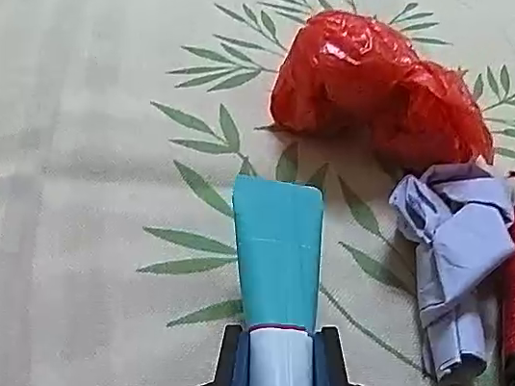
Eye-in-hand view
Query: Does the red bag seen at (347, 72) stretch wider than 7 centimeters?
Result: no
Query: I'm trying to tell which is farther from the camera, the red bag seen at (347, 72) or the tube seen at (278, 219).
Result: red bag
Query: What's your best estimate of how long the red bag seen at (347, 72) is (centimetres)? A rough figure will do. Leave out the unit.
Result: 7
